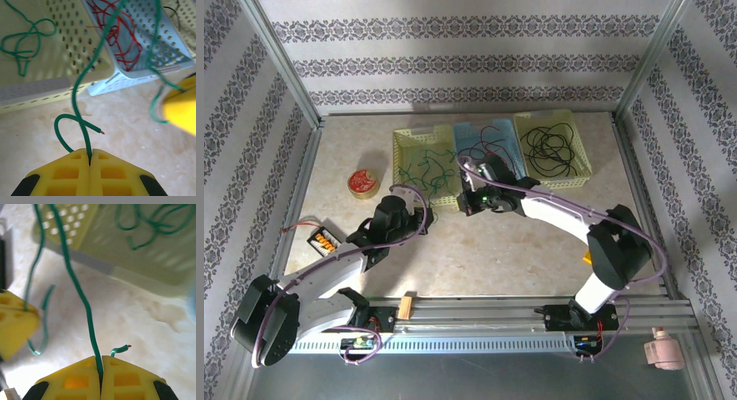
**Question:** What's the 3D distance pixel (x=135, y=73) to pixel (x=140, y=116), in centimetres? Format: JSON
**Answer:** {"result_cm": 12.2}

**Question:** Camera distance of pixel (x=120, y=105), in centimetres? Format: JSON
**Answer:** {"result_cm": 28.2}

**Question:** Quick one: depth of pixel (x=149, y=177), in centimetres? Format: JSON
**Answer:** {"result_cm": 6.4}

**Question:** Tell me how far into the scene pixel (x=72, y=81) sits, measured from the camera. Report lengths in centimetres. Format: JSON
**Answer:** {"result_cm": 14.7}

